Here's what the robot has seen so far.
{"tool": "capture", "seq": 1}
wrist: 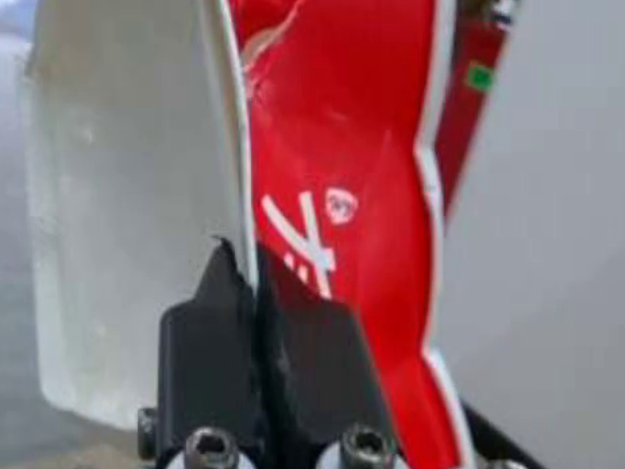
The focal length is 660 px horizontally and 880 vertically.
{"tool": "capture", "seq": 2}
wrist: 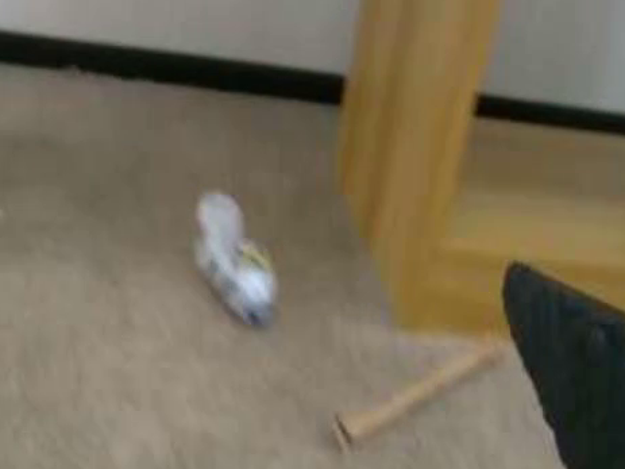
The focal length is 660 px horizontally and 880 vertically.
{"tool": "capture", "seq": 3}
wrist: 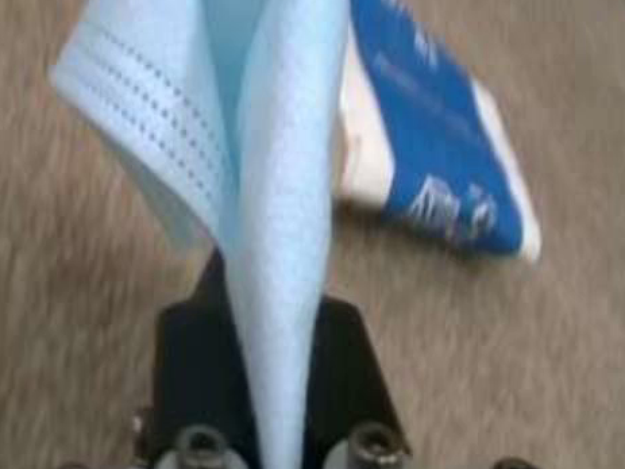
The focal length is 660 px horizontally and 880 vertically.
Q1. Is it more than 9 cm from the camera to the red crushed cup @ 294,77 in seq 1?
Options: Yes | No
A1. Yes

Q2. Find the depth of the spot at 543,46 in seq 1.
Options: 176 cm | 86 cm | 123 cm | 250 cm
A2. 123 cm

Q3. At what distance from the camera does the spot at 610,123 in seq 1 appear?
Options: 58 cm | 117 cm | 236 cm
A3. 117 cm

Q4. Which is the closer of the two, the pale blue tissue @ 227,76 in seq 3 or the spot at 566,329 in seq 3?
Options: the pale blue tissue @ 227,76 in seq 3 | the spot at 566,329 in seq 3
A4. the pale blue tissue @ 227,76 in seq 3

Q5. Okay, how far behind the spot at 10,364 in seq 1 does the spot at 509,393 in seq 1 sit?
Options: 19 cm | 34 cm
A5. 34 cm

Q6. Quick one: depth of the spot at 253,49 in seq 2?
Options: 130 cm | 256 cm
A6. 130 cm

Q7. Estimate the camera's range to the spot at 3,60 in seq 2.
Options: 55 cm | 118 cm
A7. 118 cm

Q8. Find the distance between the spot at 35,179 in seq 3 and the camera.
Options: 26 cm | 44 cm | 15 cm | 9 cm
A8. 15 cm

